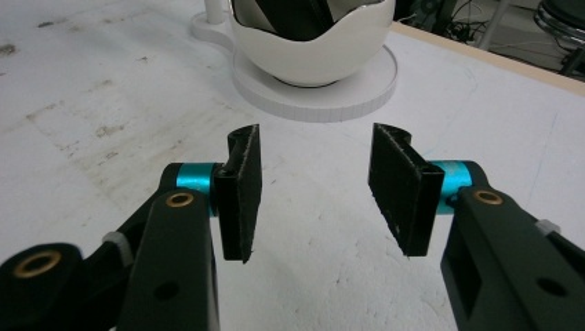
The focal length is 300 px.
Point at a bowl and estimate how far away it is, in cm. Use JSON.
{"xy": [311, 64], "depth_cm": 22.7}
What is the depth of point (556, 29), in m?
0.758
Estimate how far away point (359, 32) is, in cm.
21.0
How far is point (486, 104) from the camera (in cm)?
28.0
